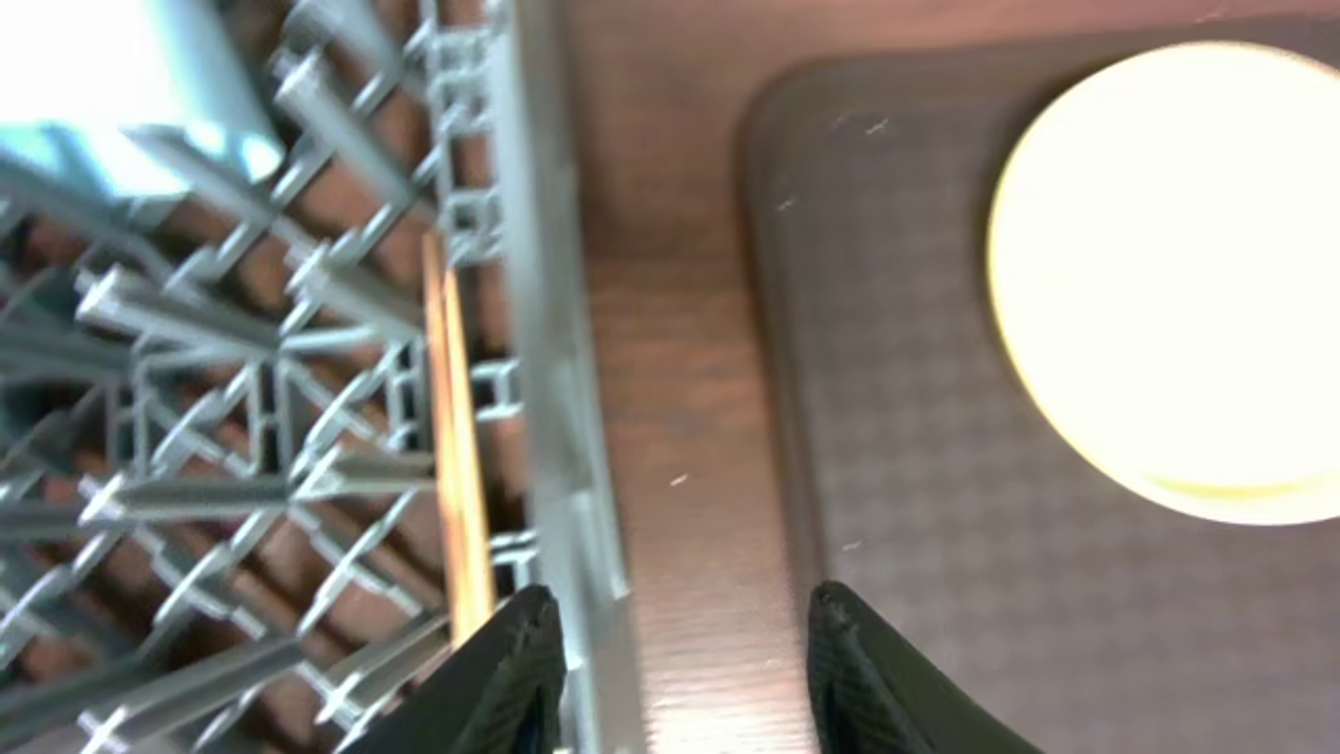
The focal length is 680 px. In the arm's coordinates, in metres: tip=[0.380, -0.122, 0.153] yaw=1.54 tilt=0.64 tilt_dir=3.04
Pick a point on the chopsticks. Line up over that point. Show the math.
Chopsticks: at (447, 419)
Where the gripper would land: (648, 546)
Offset right in the picture ~ -0.072 m
Offset up in the picture ~ 0.044 m
Picture right, in the arm's axes = (cos(yaw), sin(yaw)) = (cos(1.54), sin(1.54)) = (0.031, 1.000)
Picture up, in the arm's axes = (-sin(yaw), cos(yaw)) = (-1.000, 0.031)
Move = offset right * picture right + offset up * picture up = -0.072 * (0.031, 1.000) + 0.044 * (-1.000, 0.031) = (-0.046, -0.071) m
Target = tip + move = (0.380, -0.122) + (-0.046, -0.071) = (0.334, -0.193) m
Length of the move = sqrt((-0.046)**2 + (-0.071)**2) = 0.085 m
Lined up already (within 0.02 m)? 0.085 >= 0.02, so no
